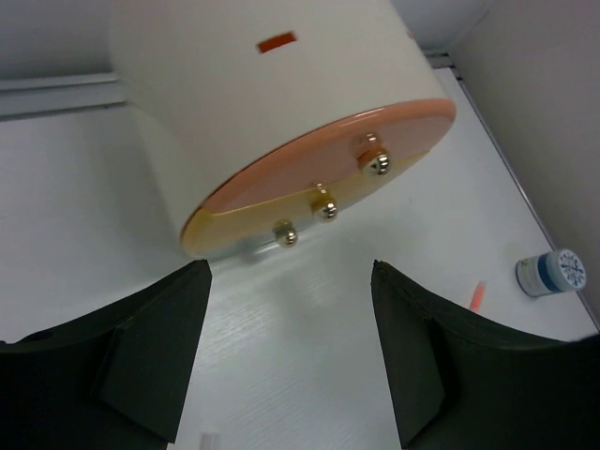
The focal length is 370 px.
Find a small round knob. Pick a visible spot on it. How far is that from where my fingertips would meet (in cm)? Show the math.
Where the fingertips would meet: at (286, 271), depth ≈ 14.9 cm
Small round knob: at (286, 234), depth ≈ 36.7 cm
Ahead = object depth - fingertip depth = 36.7 - 14.9 = 21.8 cm
Right of the fingertips ≈ -1.0 cm
Down from the fingertips ≈ -0.9 cm
Straight-line distance = √(ahead² + right² + down²) = √(21.8² + (-1.0)² + (-0.9)²) = 21.8 cm
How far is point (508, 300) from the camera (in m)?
0.564
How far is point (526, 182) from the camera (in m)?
0.762
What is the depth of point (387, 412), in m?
0.417
